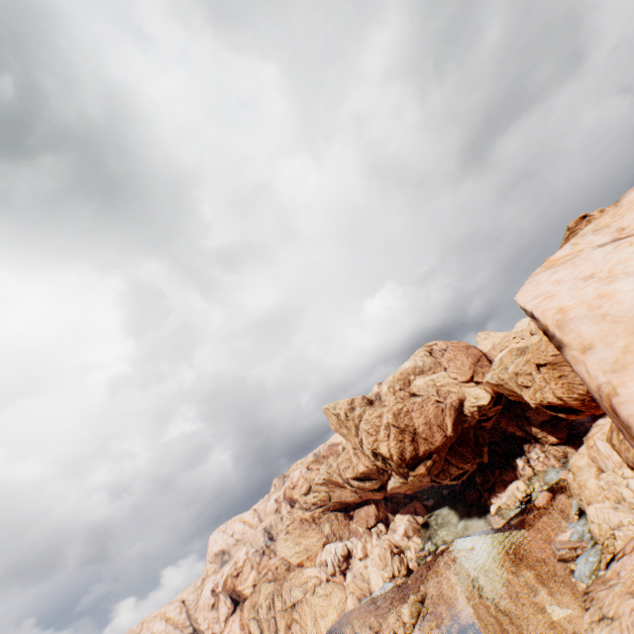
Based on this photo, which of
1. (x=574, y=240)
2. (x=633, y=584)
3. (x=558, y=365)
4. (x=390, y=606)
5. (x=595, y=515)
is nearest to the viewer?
(x=574, y=240)

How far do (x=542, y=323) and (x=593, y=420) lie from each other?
2539 inches

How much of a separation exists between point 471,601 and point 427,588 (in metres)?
16.9

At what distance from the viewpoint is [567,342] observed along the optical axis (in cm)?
669

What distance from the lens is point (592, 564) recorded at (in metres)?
42.1

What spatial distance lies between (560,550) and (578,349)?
60.7 meters

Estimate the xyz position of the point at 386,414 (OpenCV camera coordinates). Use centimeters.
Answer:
(1701, 2376, 7719)

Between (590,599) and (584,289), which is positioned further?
(590,599)

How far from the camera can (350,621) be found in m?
77.2

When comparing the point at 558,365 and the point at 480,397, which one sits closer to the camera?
the point at 558,365

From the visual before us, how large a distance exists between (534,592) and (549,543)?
11.6 metres

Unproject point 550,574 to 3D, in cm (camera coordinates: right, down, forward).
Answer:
(3434, 3784, 4666)

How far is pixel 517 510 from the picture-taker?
71938 mm

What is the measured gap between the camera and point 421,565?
262ft

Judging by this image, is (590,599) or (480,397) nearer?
(590,599)

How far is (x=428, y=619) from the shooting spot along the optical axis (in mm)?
56531

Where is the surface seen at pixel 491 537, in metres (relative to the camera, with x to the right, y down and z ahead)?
(37.85, 47.72, 68.62)

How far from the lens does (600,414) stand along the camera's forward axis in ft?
174

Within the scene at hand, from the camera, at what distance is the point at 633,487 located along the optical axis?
138ft

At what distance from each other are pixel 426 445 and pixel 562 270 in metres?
71.1

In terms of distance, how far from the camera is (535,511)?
217ft

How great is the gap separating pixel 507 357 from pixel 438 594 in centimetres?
4919

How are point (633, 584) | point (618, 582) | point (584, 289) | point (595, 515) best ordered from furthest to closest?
point (595, 515) > point (618, 582) > point (633, 584) > point (584, 289)
